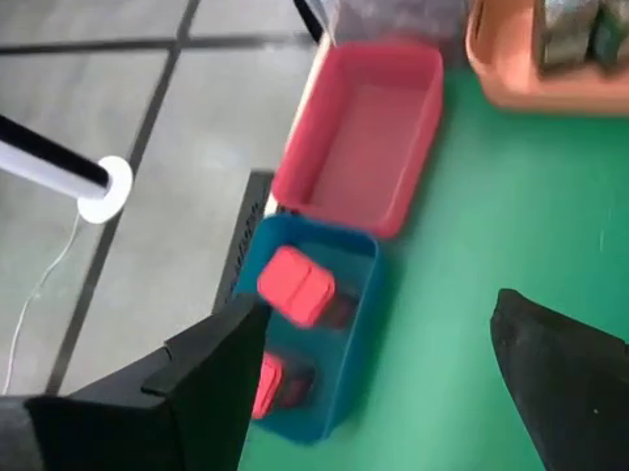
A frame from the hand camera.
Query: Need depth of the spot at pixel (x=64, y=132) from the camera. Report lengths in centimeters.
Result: 230.0
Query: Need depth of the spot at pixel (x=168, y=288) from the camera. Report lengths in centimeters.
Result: 170.6
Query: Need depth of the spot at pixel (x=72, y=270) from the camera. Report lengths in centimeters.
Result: 196.2
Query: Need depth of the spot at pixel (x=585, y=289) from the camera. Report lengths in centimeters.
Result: 35.0
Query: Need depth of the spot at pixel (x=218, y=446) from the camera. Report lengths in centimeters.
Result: 7.5
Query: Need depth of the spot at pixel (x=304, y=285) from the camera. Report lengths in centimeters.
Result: 36.4
